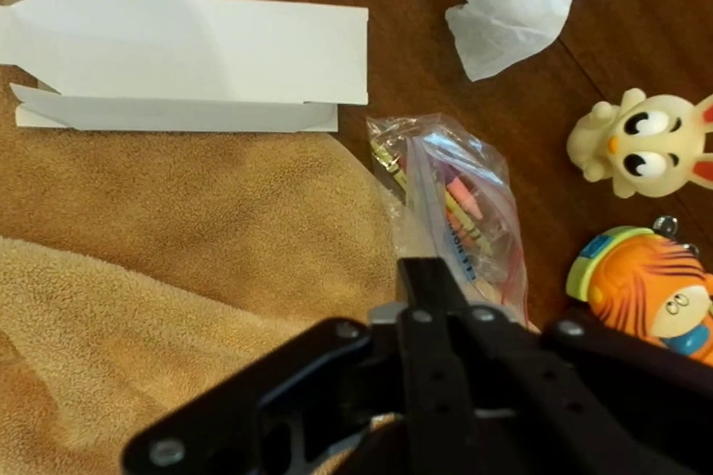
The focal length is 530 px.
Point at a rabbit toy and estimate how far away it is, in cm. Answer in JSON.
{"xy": [652, 143], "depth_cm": 30.5}
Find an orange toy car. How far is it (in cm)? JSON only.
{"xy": [657, 296], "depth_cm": 37.3}
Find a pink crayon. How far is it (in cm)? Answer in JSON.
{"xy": [464, 198], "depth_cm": 35.5}
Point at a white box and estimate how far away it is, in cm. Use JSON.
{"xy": [207, 52], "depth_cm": 28.6}
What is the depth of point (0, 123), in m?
0.309
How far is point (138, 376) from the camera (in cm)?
34.7
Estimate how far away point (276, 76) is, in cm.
29.7
